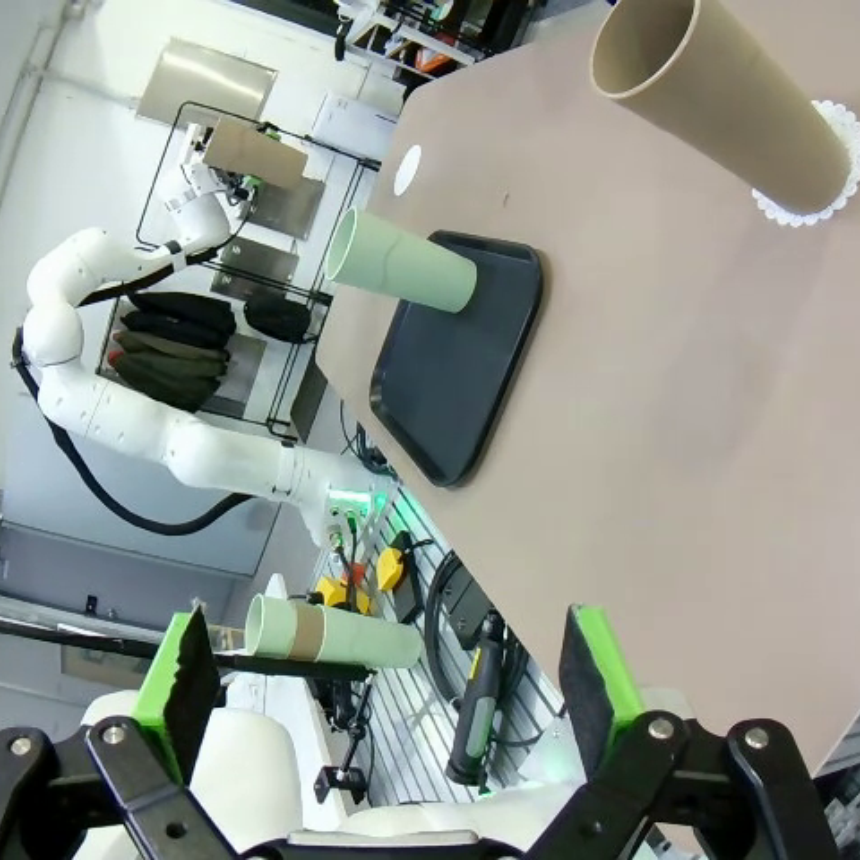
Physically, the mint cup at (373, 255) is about seventeen centimetres in length.
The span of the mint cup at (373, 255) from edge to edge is seven centimetres.
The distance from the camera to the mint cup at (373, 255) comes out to sixty-seven centimetres.
